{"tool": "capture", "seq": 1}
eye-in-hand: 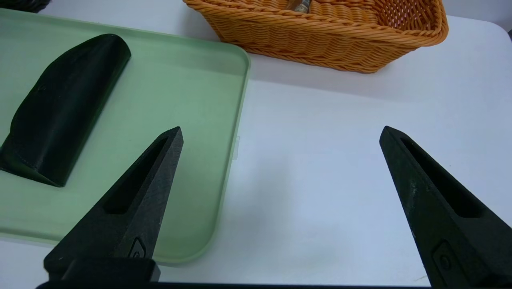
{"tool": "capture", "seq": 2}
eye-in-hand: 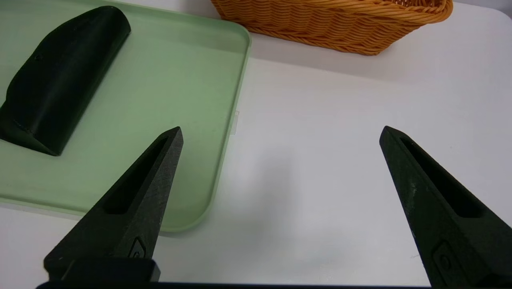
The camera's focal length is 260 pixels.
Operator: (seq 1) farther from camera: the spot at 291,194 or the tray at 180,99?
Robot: The farther one is the tray at 180,99.
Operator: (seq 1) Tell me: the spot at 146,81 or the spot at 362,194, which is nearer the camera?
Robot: The spot at 362,194 is closest.
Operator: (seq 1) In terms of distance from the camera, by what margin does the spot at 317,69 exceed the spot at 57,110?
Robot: That's about 106 mm.
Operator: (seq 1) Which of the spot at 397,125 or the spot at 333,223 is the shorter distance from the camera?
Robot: The spot at 333,223, it seems.
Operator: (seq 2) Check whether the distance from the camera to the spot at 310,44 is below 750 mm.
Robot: Yes.
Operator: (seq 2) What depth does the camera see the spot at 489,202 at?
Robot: Maybe 267 mm.
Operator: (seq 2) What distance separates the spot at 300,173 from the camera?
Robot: Roughly 266 mm.
